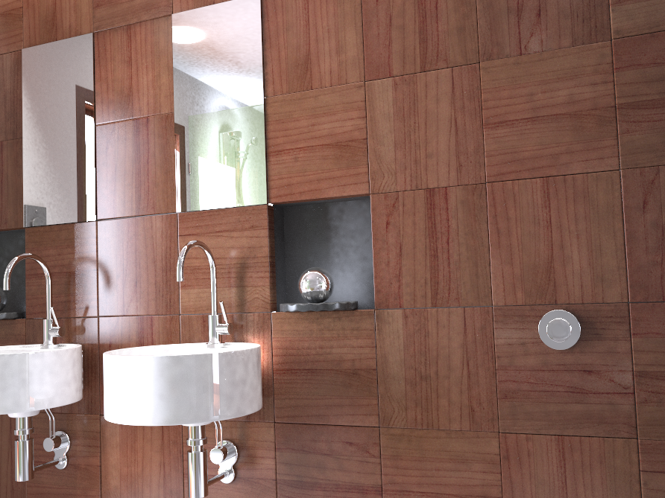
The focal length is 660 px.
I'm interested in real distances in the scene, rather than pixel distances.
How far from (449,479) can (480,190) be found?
29.5 inches

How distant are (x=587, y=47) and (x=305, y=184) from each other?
81 centimetres

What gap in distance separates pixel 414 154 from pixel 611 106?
0.50 meters

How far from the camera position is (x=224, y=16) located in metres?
2.02

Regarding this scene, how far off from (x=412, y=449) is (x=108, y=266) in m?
1.13

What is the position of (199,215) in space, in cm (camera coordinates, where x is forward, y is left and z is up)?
(203, 41, 10)

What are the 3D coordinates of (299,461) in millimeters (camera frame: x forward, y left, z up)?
(1866, 94, -604)

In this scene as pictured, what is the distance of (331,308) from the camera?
177cm

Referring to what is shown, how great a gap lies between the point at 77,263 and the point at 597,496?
1.69m

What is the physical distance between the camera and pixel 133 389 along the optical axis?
159 centimetres

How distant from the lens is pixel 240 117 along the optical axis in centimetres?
199

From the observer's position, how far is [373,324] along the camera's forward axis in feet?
5.92

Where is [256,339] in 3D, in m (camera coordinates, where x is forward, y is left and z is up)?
(1.94, 0.22, -0.26)

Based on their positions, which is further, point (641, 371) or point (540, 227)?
point (540, 227)

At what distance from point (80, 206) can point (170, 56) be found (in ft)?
1.90

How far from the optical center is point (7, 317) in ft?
7.40

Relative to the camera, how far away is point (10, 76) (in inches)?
92.4

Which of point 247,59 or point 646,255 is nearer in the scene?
point 646,255

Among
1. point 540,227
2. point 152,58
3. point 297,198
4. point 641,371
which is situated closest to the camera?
point 641,371

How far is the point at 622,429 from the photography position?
1.56 metres

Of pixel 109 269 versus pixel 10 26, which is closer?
pixel 109 269

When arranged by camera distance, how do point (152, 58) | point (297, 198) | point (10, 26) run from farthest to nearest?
point (10, 26)
point (152, 58)
point (297, 198)

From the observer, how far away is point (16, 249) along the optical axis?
96.6 inches
